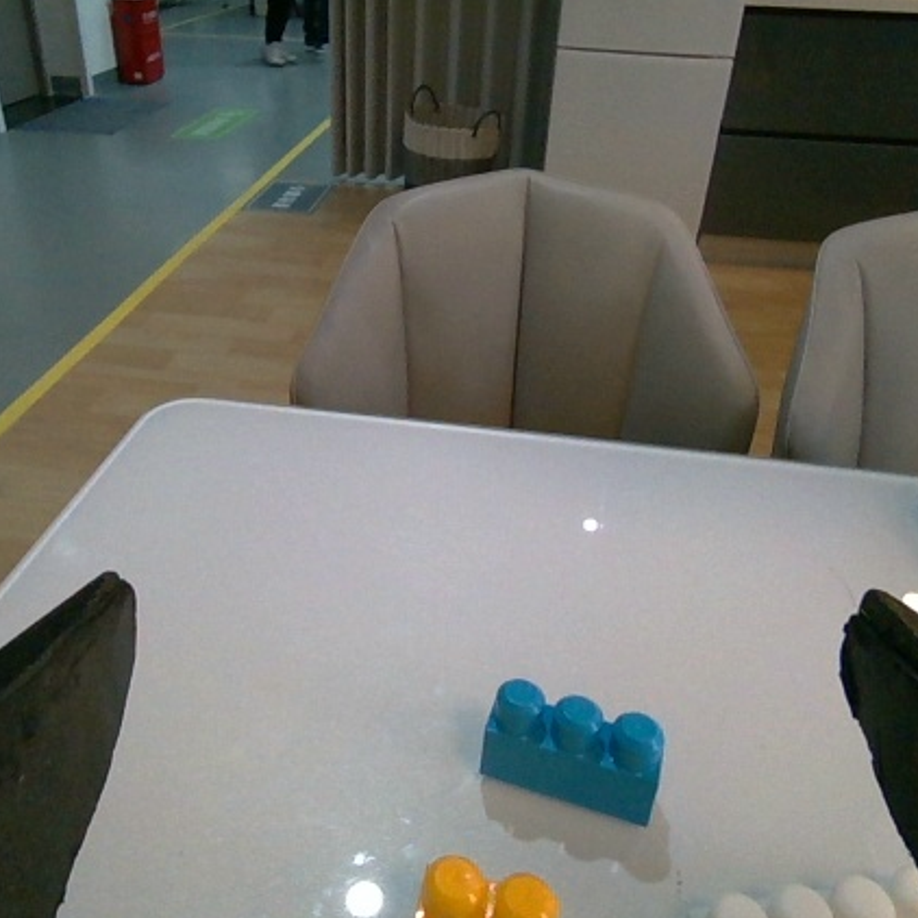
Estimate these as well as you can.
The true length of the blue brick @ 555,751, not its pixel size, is 0.09 m.
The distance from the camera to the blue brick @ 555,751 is 0.45 m.
